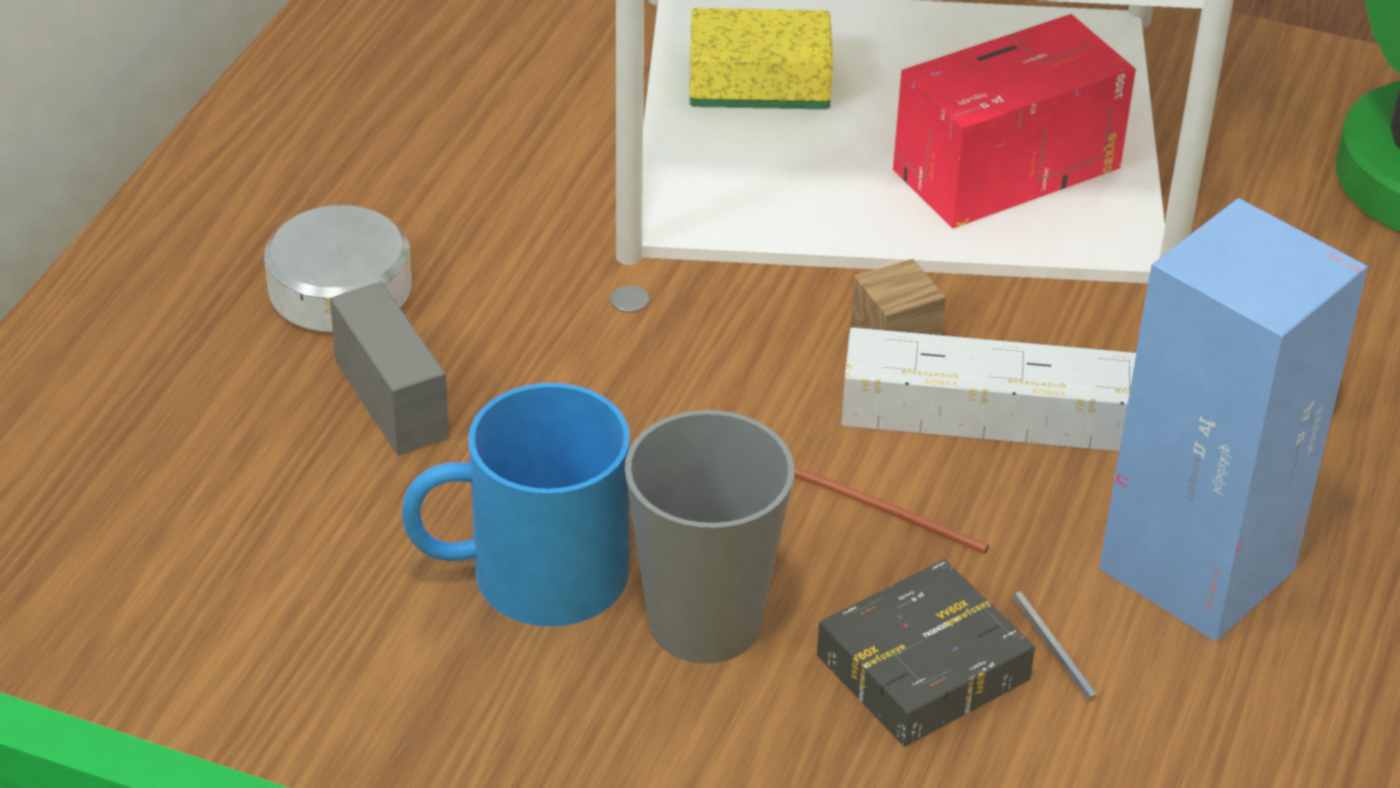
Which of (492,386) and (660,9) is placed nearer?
(492,386)

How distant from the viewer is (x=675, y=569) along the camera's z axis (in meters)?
1.35

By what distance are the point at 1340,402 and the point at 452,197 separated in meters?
0.55

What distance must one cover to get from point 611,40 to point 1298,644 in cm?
65.7

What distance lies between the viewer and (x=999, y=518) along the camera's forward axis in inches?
58.50

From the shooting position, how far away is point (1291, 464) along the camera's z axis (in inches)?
54.09

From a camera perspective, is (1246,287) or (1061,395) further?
(1061,395)

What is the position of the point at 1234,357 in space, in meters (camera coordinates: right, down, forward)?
(0.258, -0.018, 1.307)

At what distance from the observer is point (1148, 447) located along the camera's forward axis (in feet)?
4.54

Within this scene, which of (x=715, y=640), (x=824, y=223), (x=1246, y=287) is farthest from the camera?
(x=824, y=223)

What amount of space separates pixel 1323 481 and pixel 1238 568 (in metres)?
0.15

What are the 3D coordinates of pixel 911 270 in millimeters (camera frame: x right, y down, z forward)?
(123, -72, 1581)

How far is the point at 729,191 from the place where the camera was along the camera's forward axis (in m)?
1.68

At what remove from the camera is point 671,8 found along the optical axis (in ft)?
6.00

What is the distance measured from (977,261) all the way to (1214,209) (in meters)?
0.17

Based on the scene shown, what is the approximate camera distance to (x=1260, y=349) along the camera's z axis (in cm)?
129.2

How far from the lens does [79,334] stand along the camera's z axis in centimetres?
158.4
